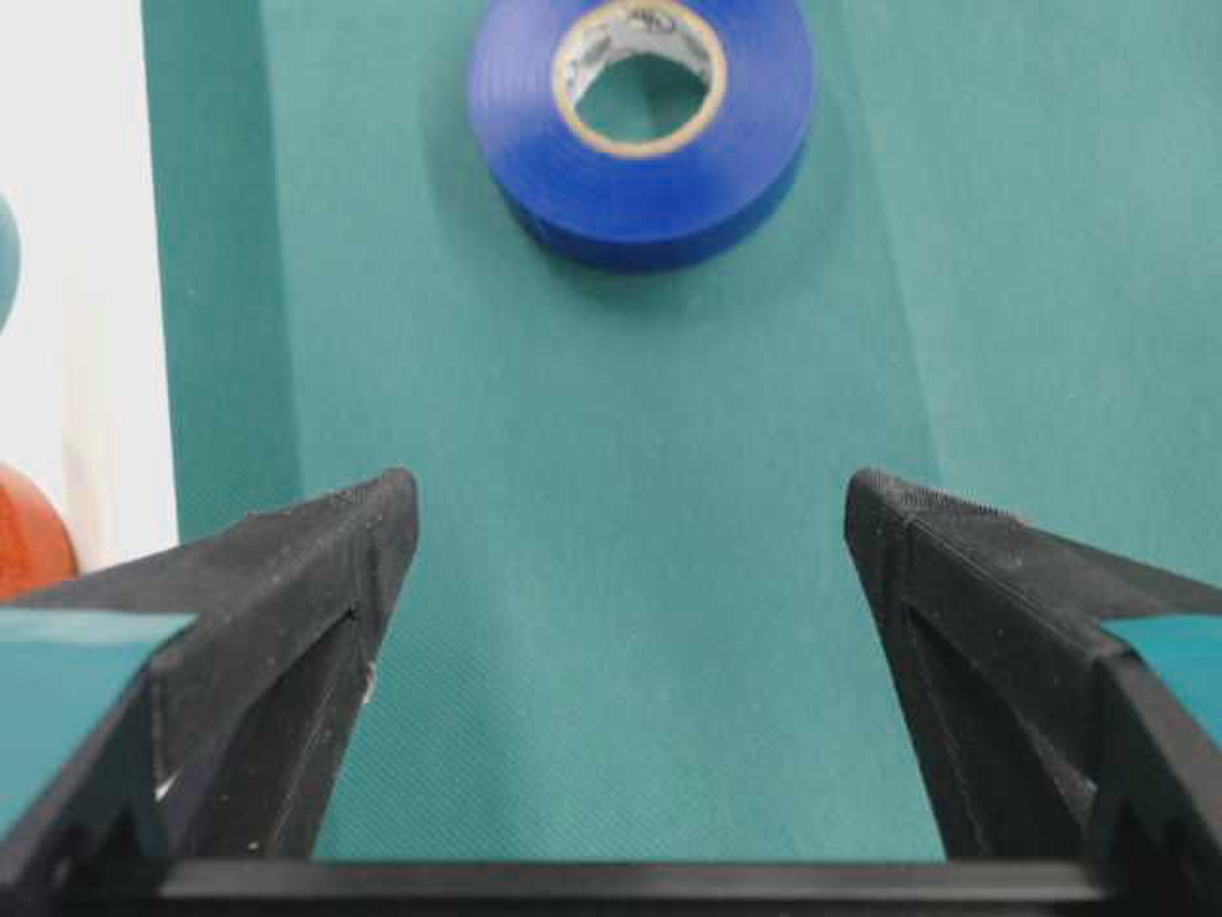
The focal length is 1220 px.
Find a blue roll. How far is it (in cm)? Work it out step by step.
Position in the image: (669, 201)
Opposite edges: (476, 135), (804, 135)
Span in pixels = 804 − 476 = 328 px
Actual span ≈ 6.8 cm
Distance from the camera = focal length × actual span / span in pixels = 1220 × 6.8 / 328 = 25.3 cm
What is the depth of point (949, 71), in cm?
26.7
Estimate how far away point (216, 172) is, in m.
0.28
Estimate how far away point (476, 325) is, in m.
0.26
